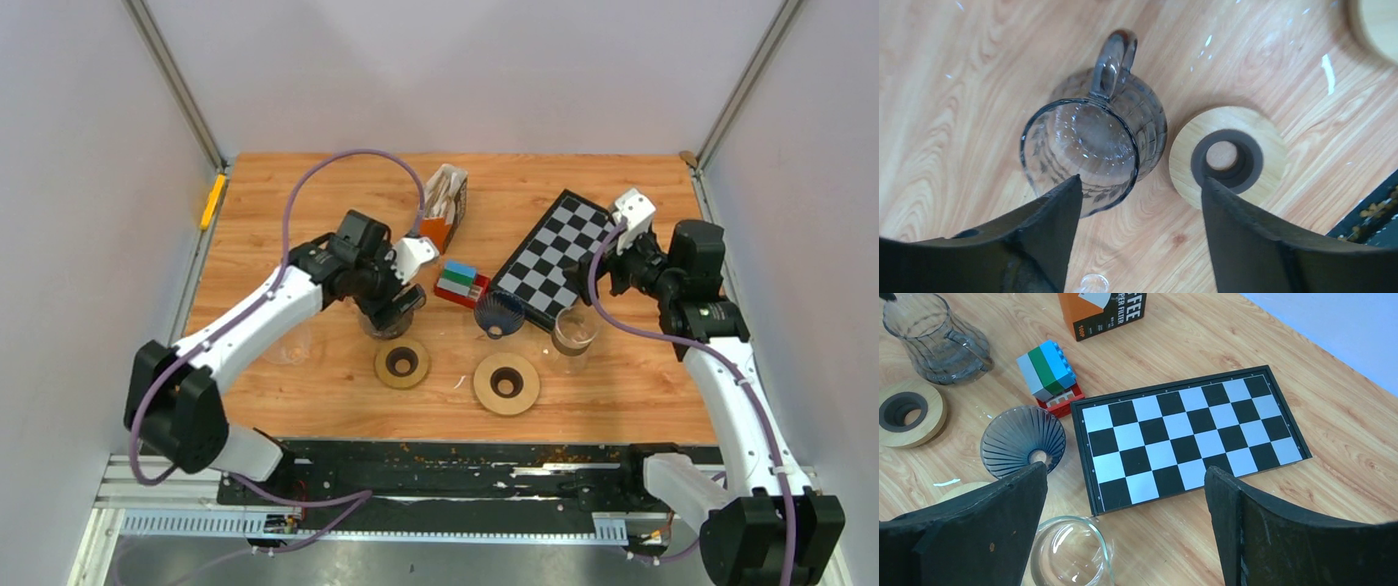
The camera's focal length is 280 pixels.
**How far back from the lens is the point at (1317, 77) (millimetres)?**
232 mm

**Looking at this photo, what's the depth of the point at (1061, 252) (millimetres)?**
113 mm

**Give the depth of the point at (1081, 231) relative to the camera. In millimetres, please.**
300 mm

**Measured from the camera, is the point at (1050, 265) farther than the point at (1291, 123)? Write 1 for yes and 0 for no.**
0

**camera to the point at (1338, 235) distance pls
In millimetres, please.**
284 mm

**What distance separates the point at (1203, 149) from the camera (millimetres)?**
236 mm

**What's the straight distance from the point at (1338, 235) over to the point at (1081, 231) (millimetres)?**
275 mm

